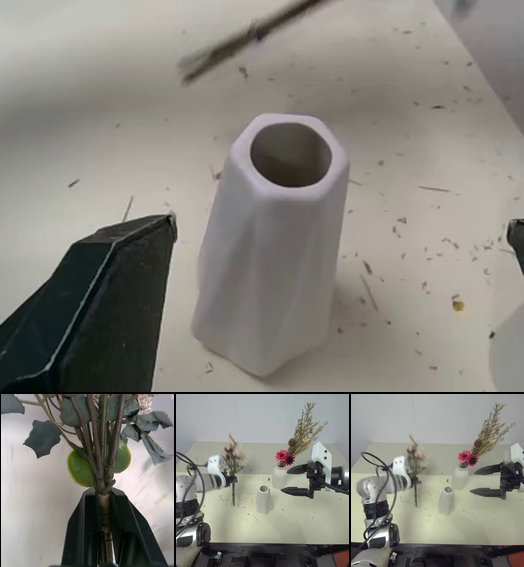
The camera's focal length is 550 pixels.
Determine whether point [230, 356] or the empty tapered vase at [271, 246] is closer to the camera.

empty tapered vase at [271, 246]

What's farther from the viewpoint: point [262, 201] or point [483, 345]?

point [483, 345]

Which is further off, point [273, 186] or point [77, 177]?

point [77, 177]

How far into the scene is point [20, 88], counting from the camera? Give it in centimetres.

38.8

Estimate depth: point [309, 376]. Give it in centimetres.

30.3

Measure the straight-line distance from point [20, 88] to the empty tapered vase at [271, 246]. Give it in centimetres.

26.4

